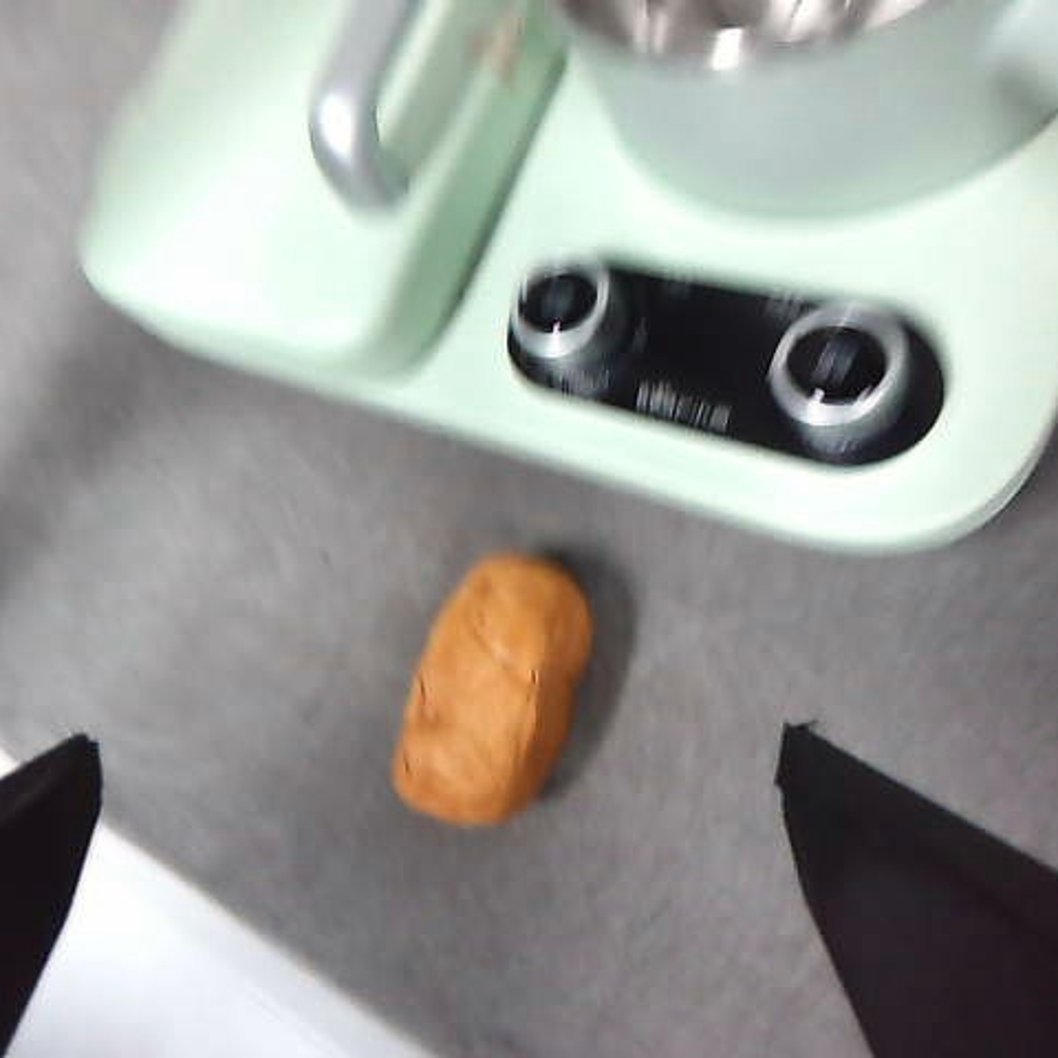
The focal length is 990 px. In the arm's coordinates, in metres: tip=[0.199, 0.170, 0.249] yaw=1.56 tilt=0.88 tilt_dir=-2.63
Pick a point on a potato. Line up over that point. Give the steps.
Potato: at (492, 686)
Spot straight below the gripper: (814, 852)
Error right in the picture ≈ -0.082 m
Error up in the picture ≈ 0.048 m
Picture right, in the arm's axes = (cos(yaw), sin(yaw)) = (cos(1.56), sin(1.56)) = (0.011, 1.000)
Picture up, in the arm's axes = (-sin(yaw), cos(yaw)) = (-1.000, 0.011)
Move = error right * picture right + error up * picture up = -0.082 * (0.011, 1.000) + 0.048 * (-1.000, 0.011) = (-0.049, -0.081) m
New position = tip + move = (0.199, 0.170) + (-0.049, -0.081) = (0.150, 0.089) m
Distance to move = sqrt((-0.049)^2 + (-0.081)^2) = 0.095 m
Lined up before moving (within 0.02 m)? 0.095 >= 0.02, so no
